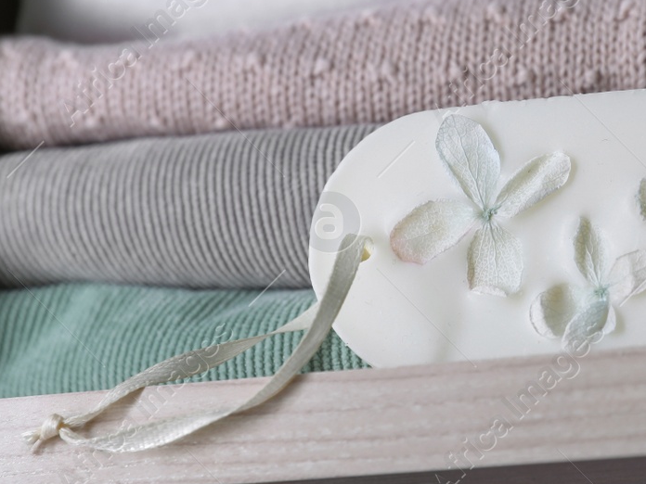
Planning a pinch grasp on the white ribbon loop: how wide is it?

The white ribbon loop: about 1.3 cm.

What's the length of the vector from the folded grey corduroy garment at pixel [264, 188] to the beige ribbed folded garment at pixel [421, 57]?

About 4.4 cm.

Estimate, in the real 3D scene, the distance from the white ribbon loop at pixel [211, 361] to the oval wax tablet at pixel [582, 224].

About 7.3 cm apart.

